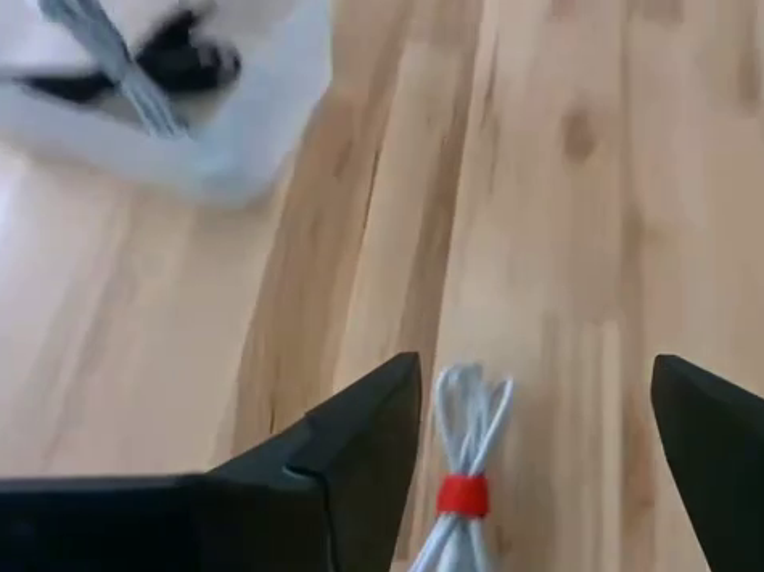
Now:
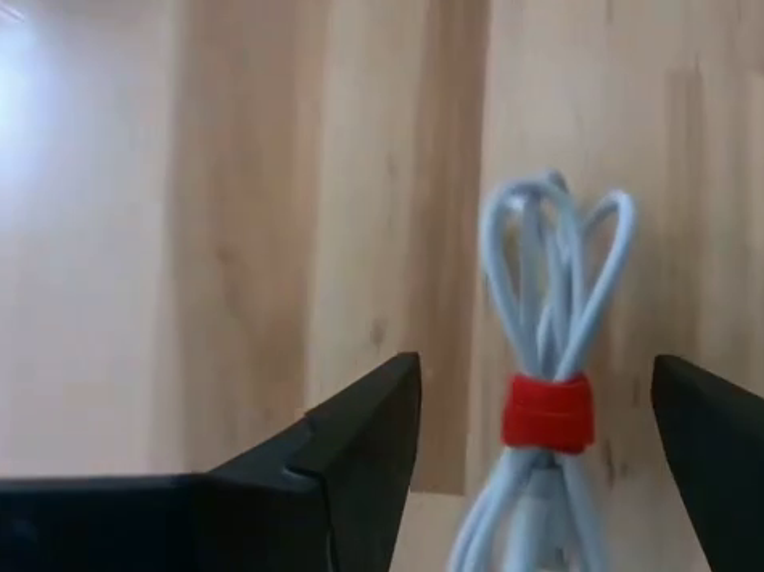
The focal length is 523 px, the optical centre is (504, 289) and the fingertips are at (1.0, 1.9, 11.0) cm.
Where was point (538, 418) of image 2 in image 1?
[457, 497]
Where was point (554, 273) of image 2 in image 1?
[471, 418]
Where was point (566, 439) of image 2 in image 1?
[473, 508]
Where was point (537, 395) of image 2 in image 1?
[458, 484]
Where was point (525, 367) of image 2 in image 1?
[452, 469]
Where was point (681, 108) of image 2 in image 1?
[546, 333]
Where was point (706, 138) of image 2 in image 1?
[559, 351]
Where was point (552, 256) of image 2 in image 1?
[470, 409]
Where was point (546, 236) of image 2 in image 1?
[468, 398]
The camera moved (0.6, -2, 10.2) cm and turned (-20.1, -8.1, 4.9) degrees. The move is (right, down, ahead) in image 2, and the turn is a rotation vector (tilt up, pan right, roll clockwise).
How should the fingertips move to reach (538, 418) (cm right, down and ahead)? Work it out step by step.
Match in image 1: (457, 497)
Lens distortion: small
With the camera's turn undone = (457, 497) rotated by (20.1, 8.1, -4.9) degrees = (542, 303)
Disparity in y = 303 - 418 = -115 px
Pixels from centre = 303 - 289 = 14 px
Depth = (focal length × move down - pixels from centre × move ahead) / disparity = (523 × (-2) - 14 × 10.2) / (-115) = (-1046 - 142.8) / (-115) = -1188.8 / (-115) = 10.3 cm
Right of the camera = (x - centre x) × depth / focal length = (538 - 504) × 10.3 / 523 = 0.7 cm
Down from the camera = (y - centre y) × depth / focal length = (418 - 289) × 10.3 / 523 = 2.5 cm
Offset = (right, down, depth) - fingertips = (0.7, 2.5, 10.3) - (1.0, 1.9, 11.0) = (-0.3, 0.6, -0.7) cm
Between the fingers? yes
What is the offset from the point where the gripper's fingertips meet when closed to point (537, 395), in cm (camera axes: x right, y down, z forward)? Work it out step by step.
Match in image 1: (458, 484)
Lens distortion: small
With the camera's turn undone = (458, 484) rotated by (20.1, 8.1, -4.9) degrees = (541, 292)
Disparity in y = 292 - 395 = -103 px
Pixels from centre = 292 - 289 = 3 px
Depth = (focal length × move down - pixels from centre × move ahead) / disparity = (523 × (-2) - 3 × 10.2) / (-103) = (-1046 - 30.6) / (-103) = -1076.6 / (-103) = 10.5 cm
Right of the camera = (x - centre x) × depth / focal length = (537 - 504) × 10.5 / 523 = 0.7 cm
Down from the camera = (y - centre y) × depth / focal length = (395 - 289) × 10.5 / 523 = 2.1 cm
Offset = (right, down, depth) - fingertips = (0.7, 2.1, 10.5) - (1.0, 1.9, 11.0) = (-0.3, 0.2, -0.5) cm
Between the fingers? yes
